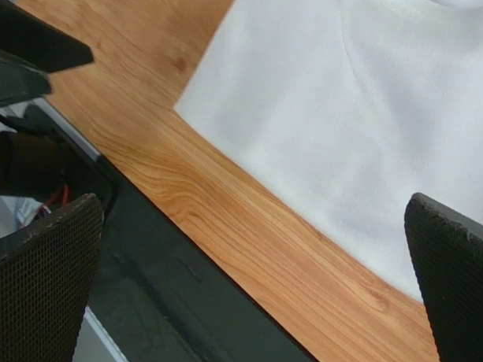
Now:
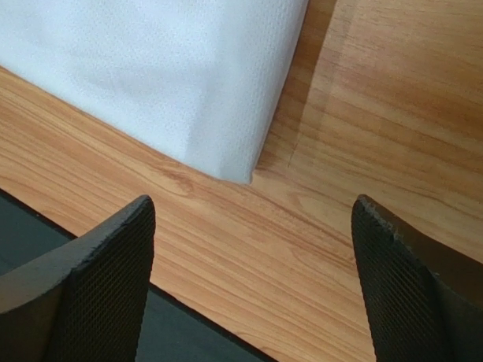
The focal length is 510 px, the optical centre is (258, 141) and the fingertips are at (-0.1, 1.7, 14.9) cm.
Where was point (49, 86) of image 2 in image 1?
[311, 219]
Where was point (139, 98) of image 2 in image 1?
[373, 240]
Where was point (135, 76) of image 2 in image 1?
[372, 226]
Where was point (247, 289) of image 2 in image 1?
out of view
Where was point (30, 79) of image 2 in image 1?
[297, 211]
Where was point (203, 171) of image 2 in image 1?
[405, 295]
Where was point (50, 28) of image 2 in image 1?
[325, 186]
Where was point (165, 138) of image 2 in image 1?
[383, 268]
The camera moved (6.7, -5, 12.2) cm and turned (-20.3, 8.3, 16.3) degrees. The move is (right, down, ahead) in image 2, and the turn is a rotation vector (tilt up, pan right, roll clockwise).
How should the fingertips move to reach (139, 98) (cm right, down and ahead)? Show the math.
Same point in image 1: (373, 240)
Lens distortion: small
Without the rotation = (373, 240) rotated by (20.3, -8.3, -16.3) degrees = (295, 34)
Shift in x = 295 - 139 = 156 px
Pixels from centre = 295 - 258 = 37 px
Depth = (focal length * move right - pixels from centre * move ahead) / shift = (510 * 6.7 - 37 * 12.2) / 156 = (3417 - 451.4) / 156 = 2965.6 / 156 = 19.0 cm
Right of the camera = (x - centre x) * depth / focal length = (139 - 258) * 19.0 / 510 = -4.4 cm
Down from the camera = (y - centre y) * depth / focal length = (98 - 141) * 19.0 / 510 = -1.6 cm
From the fingertips = (right, down, depth) - fingertips = (-4.4, -1.6, 19.0) - (-0.1, 1.7, 14.9) = (-4.3, -3.3, 4.1) cm
Between the fingers? no
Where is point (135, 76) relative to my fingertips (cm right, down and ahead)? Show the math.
Same point in image 1: (372, 226)
Lens distortion: small
Without the rotation = (372, 226) rotated by (20.3, -8.3, -16.3) degrees = (291, 21)
Shift in x = 291 - 135 = 156 px
Pixels from centre = 291 - 258 = 33 px
Depth = (focal length * move right - pixels from centre * move ahead) / shift = (510 * 6.7 - 33 * 12.2) / 156 = (3417 - 402.6) / 156 = 3014.4 / 156 = 19.3 cm
Right of the camera = (x - centre x) * depth / focal length = (135 - 258) * 19.3 / 510 = -4.7 cm
Down from the camera = (y - centre y) * depth / focal length = (76 - 141) * 19.3 / 510 = -2.5 cm
From the fingertips = (right, down, depth) - fingertips = (-4.7, -2.5, 19.3) - (-0.1, 1.7, 14.9) = (-4.6, -4.2, 4.4) cm
Between the fingers? no
